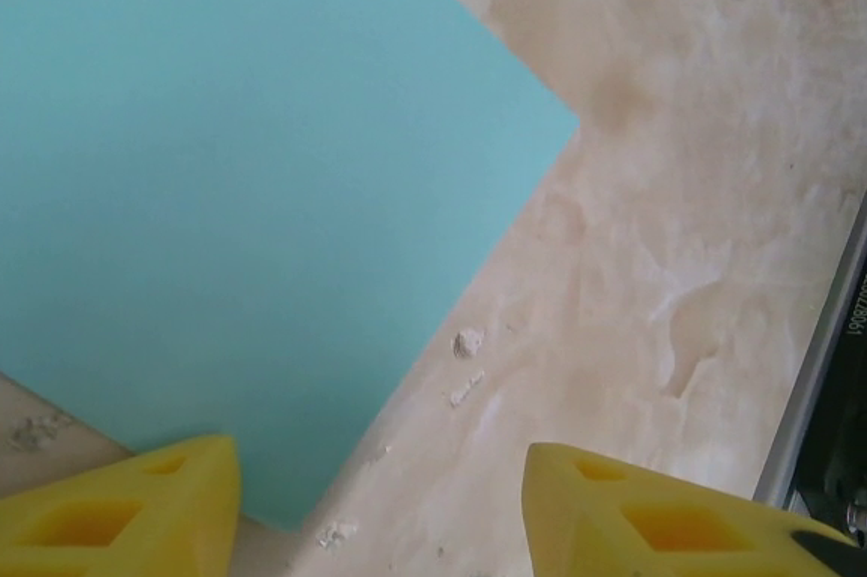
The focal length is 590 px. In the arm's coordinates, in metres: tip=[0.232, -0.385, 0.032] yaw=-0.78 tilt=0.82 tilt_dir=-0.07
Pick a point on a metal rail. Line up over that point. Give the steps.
Metal rail: at (819, 365)
Spot straight below the gripper: (325, 445)
Offset right in the image ≈ 0.243 m
Offset up in the image ≈ -0.006 m, after correcting for the viewing angle (in raw pixels, the point is above the landing spot)
Image right, in the arm's axes = (cos(yaw), sin(yaw)) = (cos(-0.78), sin(-0.78)) = (0.711, -0.703)
Image up, in the arm's axes = (-sin(yaw), cos(yaw)) = (0.703, 0.711)
Move = offset right × image right + offset up × image up = 0.243 × (0.711, -0.703) + (-0.006) × (0.703, 0.711) = (0.169, -0.175) m
Target = tip + move = (0.232, -0.385) + (0.169, -0.175) = (0.401, -0.560) m
Length of the move = √(0.169² + (-0.175)²) = 0.243 m
Lined up before moving (within 0.02 m)? 0.243 ≥ 0.02, so no
